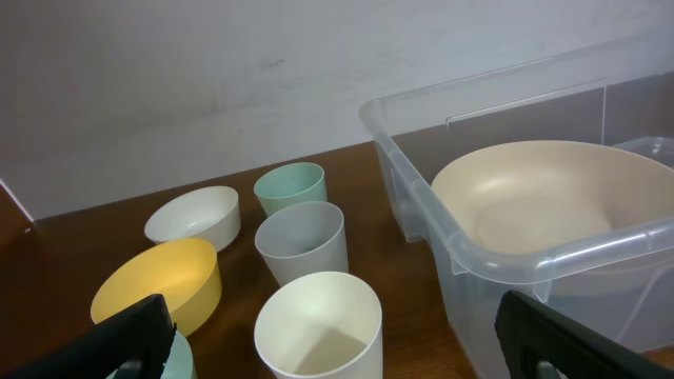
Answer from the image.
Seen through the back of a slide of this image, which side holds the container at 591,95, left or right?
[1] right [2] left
[2]
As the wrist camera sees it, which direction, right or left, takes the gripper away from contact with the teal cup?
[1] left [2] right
[2]
